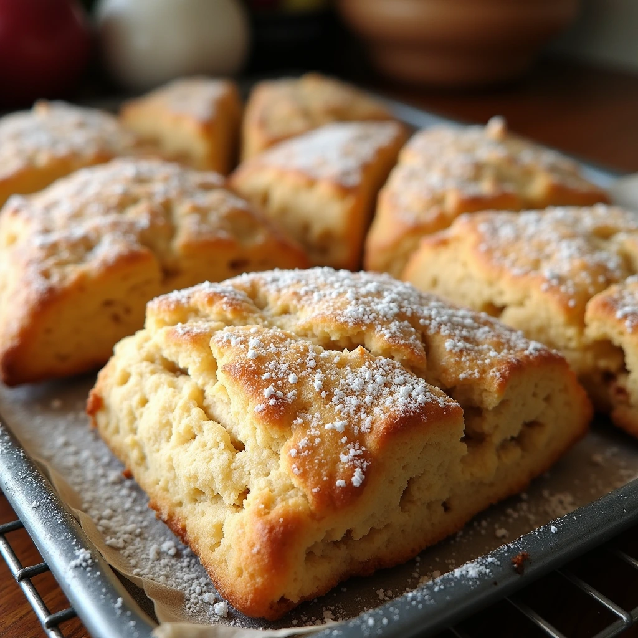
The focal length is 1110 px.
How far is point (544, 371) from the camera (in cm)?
24.1
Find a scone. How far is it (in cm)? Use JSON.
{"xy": [324, 425], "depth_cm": 21.6}
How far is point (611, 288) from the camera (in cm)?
26.3
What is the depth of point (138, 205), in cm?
29.8
